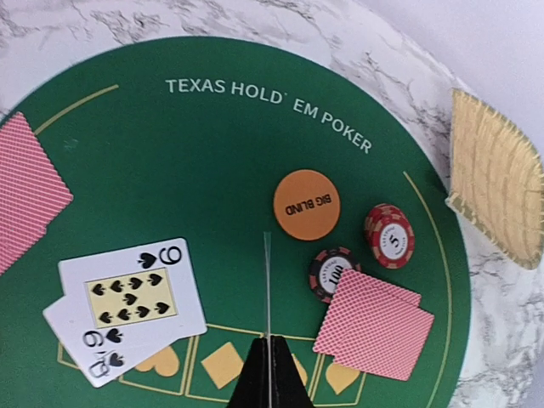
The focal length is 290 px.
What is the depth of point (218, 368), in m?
0.171
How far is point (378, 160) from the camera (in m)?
0.226
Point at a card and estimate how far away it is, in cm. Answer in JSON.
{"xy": [138, 288], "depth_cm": 16.7}
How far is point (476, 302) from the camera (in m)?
0.239
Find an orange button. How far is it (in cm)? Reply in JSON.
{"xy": [307, 200], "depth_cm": 20.1}
